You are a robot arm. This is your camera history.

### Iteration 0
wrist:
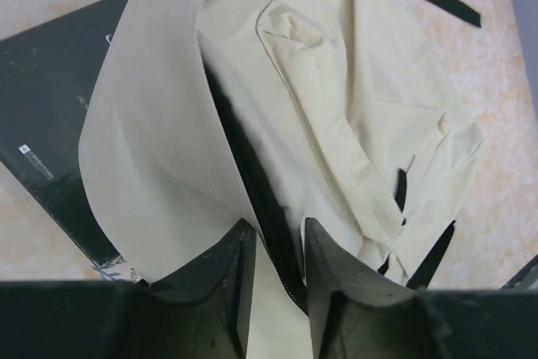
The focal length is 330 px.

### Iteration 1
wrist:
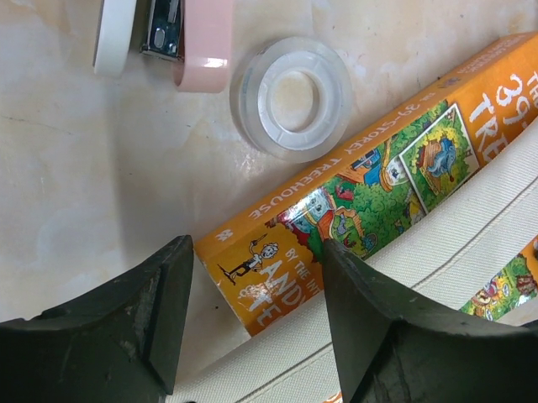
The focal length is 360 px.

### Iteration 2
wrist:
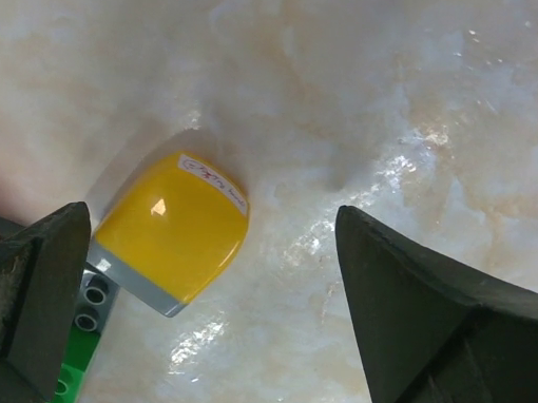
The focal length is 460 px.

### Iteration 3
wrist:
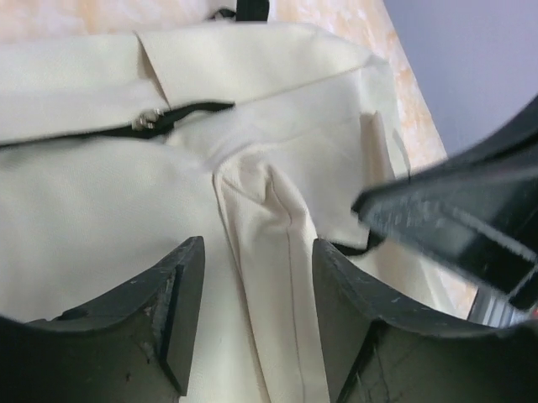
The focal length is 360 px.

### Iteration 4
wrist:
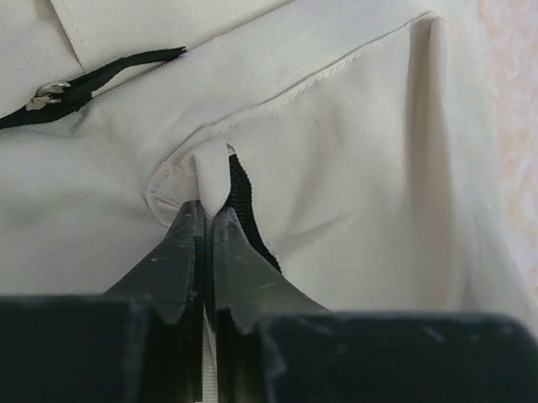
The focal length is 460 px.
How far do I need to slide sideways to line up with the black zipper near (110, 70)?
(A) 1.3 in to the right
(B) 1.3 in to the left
B

